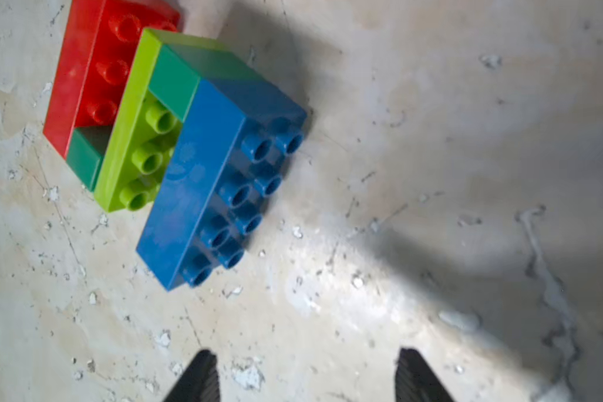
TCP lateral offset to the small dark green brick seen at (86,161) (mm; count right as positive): -78
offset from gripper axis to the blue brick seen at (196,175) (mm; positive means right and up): -29, 29
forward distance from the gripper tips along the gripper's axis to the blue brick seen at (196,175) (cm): 3.6
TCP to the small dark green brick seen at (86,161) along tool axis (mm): 64
